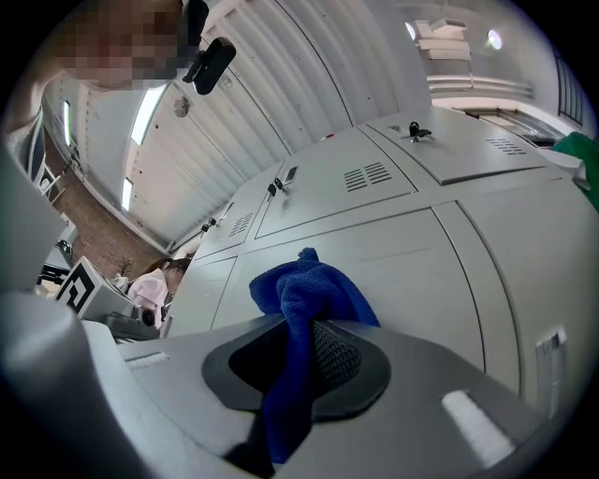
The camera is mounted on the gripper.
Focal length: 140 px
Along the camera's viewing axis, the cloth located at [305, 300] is 97 mm out.
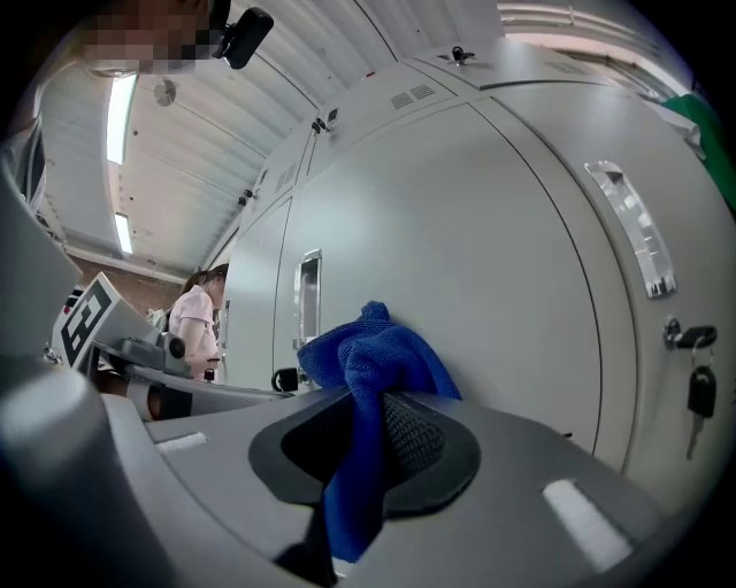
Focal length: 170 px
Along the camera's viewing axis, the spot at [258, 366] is 209 mm out.
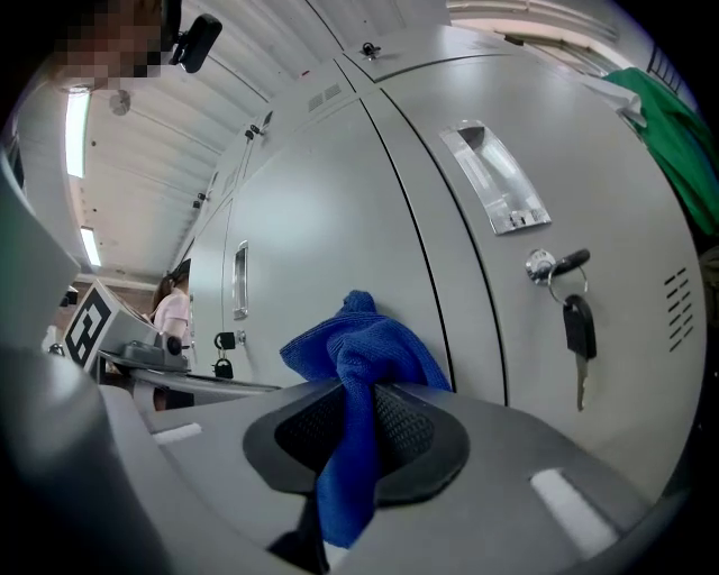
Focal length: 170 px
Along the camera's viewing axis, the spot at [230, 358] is 199 mm out.
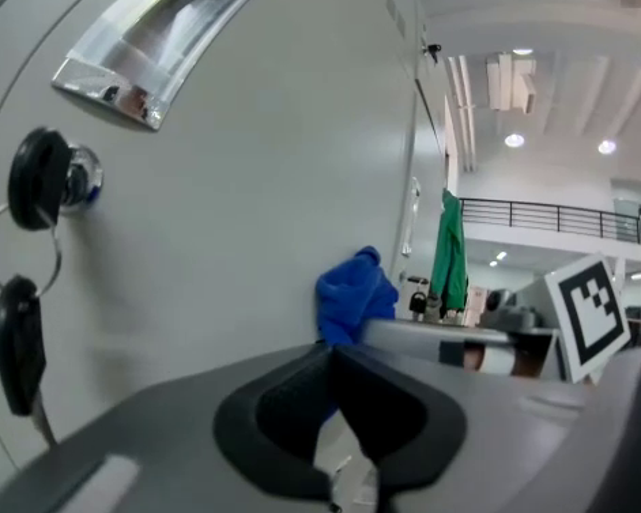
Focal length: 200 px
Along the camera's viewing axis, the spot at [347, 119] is 131 mm out.
